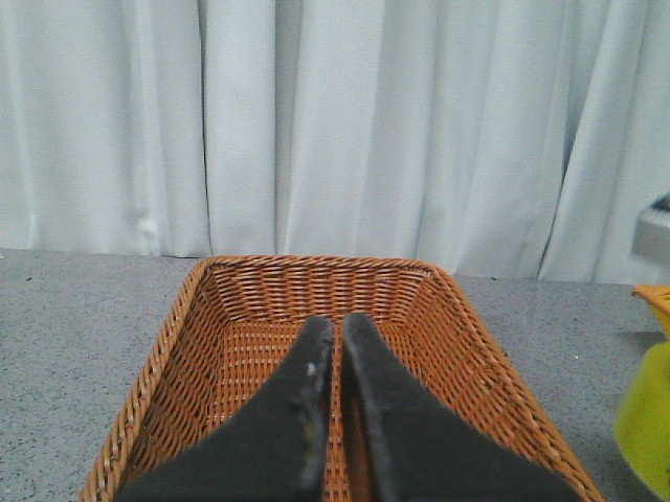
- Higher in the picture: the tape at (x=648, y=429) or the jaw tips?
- The jaw tips are higher in the picture.
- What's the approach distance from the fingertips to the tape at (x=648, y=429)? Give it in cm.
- 13.5 centimetres.
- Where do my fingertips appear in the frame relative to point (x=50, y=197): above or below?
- The fingertips appear below point (x=50, y=197) in the frame.
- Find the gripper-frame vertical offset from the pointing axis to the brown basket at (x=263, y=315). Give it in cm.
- It's 18.0 centimetres down in the gripper's frame.
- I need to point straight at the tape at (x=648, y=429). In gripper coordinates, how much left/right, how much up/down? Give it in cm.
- Move 17.8 centimetres right and 13.5 centimetres down.
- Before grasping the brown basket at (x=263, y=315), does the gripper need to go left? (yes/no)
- yes
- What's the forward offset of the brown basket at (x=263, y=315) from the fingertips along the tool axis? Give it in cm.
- Still 34.2 centimetres.
